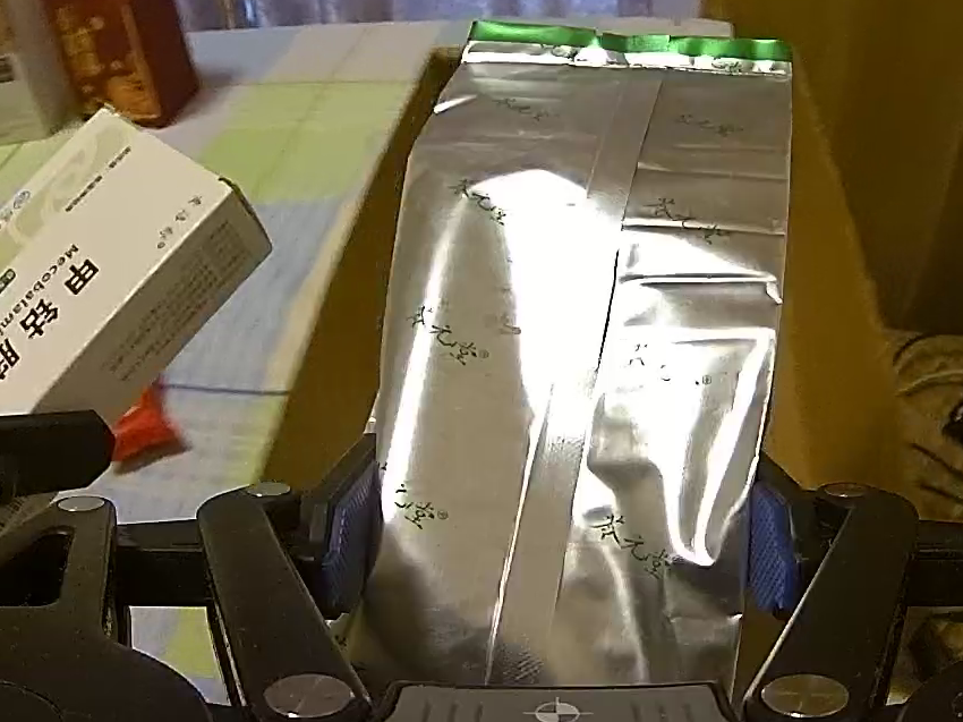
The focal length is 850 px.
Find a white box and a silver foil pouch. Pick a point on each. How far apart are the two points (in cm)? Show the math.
White box: at (94, 274), depth: about 17.1 cm
Silver foil pouch: at (579, 331), depth: about 12.9 cm
Offset in the image plane: about 10.7 cm
Depth offset = 17.1 - 12.9 = 4.2 cm
Total distance = sqrt(offset in the image plane^2 + depth offset^2) = sqrt(10.7^2 + 4.2^2) = 11.5 cm
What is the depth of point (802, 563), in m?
0.091
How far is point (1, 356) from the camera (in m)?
0.162
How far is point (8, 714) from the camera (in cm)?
4.7
